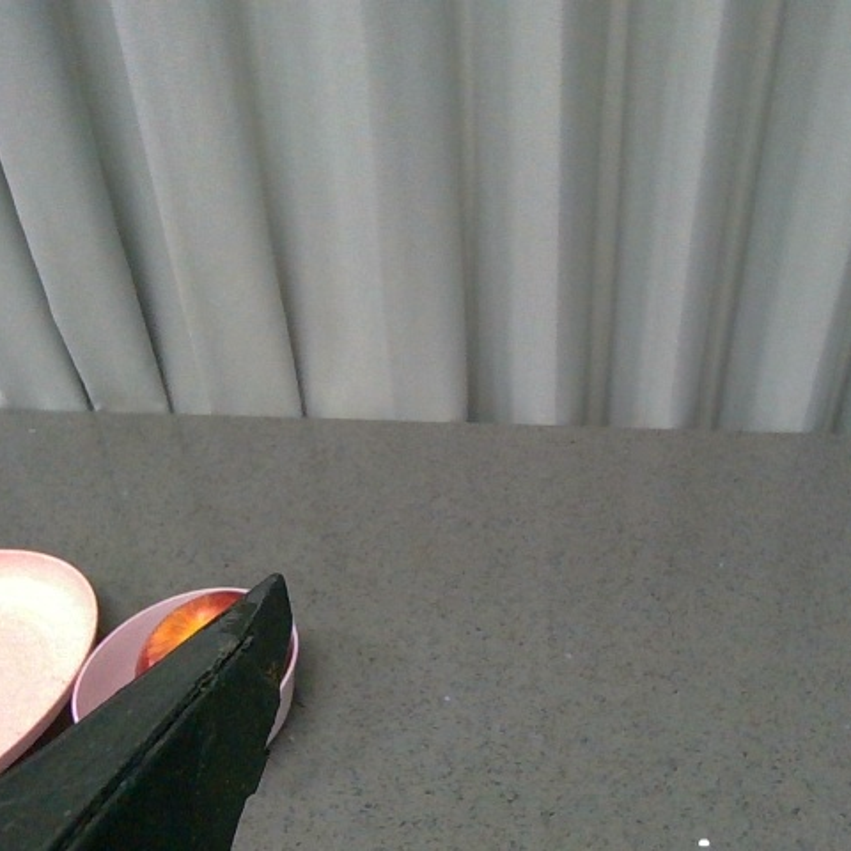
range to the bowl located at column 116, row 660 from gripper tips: 408 millimetres.
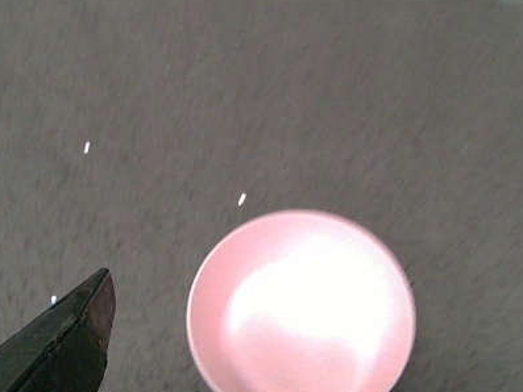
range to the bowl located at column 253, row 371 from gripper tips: 217 millimetres.
